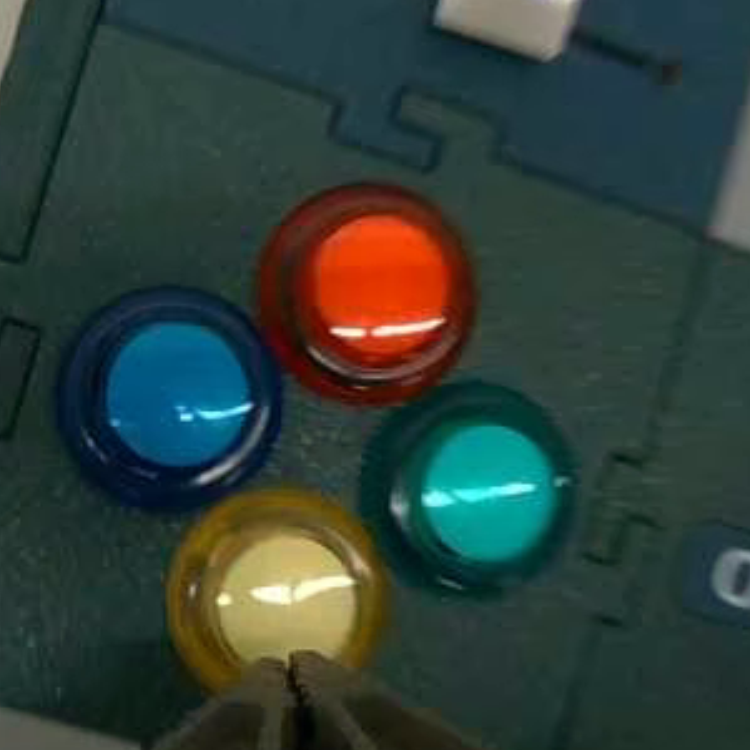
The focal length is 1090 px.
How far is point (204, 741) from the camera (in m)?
0.11
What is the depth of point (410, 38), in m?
0.16
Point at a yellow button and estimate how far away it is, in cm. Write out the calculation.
Location: (282, 600)
Edges: (167, 603), (385, 567)
Size in the image = sqrt((385 - 167)^2 + (603 - 567)^2) = 221 px
True size ≈ 3.2 cm
Depth = focal length * true size / size in the image = 1090 * 3.2 / 221 = 15.8 cm
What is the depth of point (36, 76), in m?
0.15
